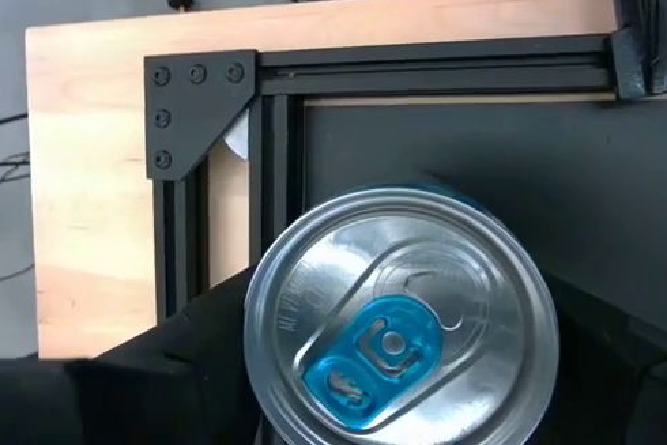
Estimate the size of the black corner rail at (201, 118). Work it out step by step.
True size ≈ 4.8 cm
Opposite edges: (201, 53), (201, 158)
Apparent size = 158 - 53 = 105 px
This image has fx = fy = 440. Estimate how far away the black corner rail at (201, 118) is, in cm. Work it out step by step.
Distance from the camera = focal length · true size / apparent size = 440 · 4.8 / 105 = 20.1 cm
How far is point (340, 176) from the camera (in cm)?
21.6
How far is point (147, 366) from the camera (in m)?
0.056
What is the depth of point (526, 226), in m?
0.195
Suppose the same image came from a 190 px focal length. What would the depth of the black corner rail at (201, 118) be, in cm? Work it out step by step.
Distance from the camera = focal length · true size / apparent size = 190 · 4.8 / 105 = 8.7 cm
